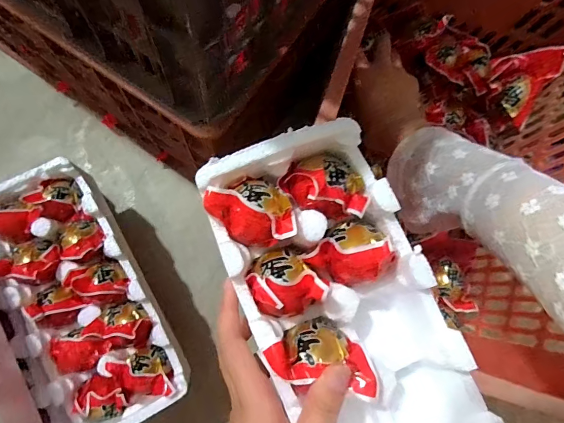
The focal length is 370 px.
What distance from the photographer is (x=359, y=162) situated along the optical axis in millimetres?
272

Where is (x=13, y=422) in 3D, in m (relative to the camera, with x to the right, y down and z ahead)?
(-0.227, 0.178, 0.297)

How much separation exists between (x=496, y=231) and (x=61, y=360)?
0.43 metres

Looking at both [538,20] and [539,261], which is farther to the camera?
[538,20]

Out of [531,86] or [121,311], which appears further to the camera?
[531,86]

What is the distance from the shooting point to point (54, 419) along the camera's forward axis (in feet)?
1.21

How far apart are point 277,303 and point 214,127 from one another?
166 millimetres

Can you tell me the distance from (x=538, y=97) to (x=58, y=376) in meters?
0.70

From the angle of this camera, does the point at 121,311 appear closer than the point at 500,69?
Yes

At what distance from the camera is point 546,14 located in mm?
495

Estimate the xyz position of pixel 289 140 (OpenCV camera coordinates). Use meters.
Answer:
(0.004, -0.047, 0.247)

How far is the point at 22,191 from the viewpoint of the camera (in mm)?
386

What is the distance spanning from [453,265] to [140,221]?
45.2 centimetres

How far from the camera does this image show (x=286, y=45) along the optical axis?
34.5cm

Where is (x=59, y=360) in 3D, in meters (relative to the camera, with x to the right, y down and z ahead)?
(-0.235, 0.157, 0.374)

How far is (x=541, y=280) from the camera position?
10.92 inches

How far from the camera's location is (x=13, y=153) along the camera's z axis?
0.53m

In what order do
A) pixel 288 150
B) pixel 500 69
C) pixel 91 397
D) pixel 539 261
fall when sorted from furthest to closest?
pixel 500 69 > pixel 91 397 > pixel 539 261 > pixel 288 150

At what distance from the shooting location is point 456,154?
0.36 m

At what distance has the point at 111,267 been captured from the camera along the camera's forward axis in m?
0.39

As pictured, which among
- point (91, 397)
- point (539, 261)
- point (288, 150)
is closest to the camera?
point (288, 150)

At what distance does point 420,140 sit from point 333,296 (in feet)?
0.69

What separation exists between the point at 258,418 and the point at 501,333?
1.187 feet
